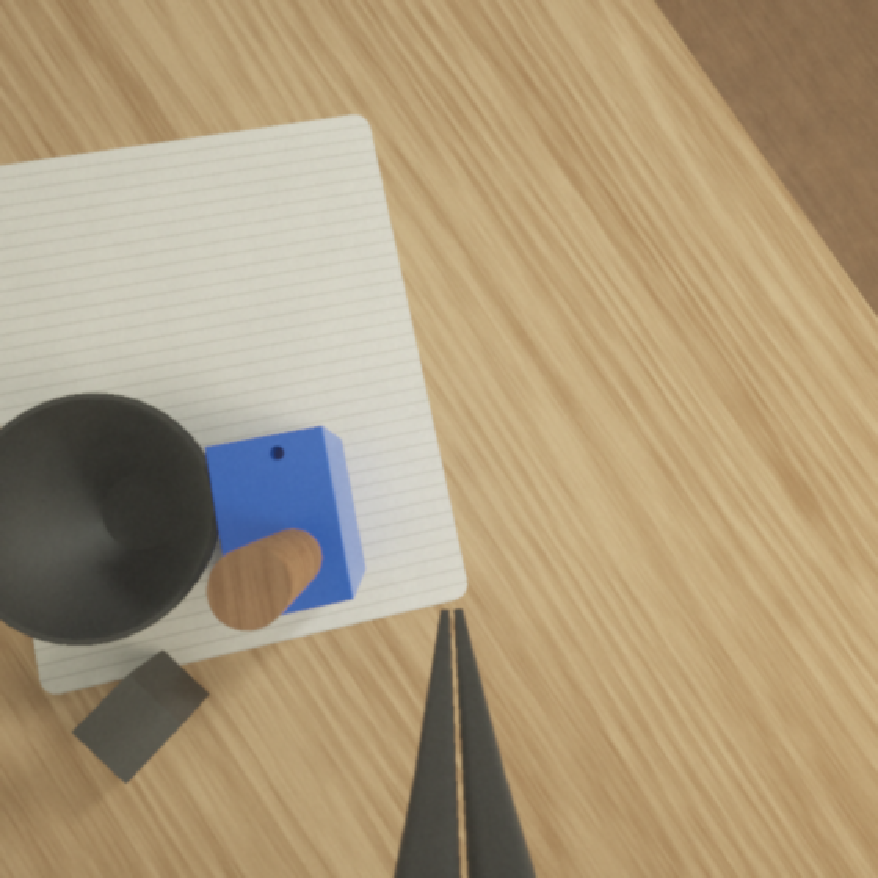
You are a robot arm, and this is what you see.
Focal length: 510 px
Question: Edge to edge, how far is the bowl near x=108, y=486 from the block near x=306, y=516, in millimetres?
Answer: 7

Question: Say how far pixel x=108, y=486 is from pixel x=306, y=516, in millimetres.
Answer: 144

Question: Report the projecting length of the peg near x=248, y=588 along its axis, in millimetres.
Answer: 62

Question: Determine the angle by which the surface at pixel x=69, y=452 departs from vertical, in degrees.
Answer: 39

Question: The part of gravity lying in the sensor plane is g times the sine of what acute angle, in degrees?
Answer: 7

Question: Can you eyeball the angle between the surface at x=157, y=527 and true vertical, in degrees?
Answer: 90

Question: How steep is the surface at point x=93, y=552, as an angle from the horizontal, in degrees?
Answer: 44

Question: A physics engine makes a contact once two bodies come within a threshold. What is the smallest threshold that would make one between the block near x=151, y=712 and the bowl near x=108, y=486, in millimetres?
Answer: 22

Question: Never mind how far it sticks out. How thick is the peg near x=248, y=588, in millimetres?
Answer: 25

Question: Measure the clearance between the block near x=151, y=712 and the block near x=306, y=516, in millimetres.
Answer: 66

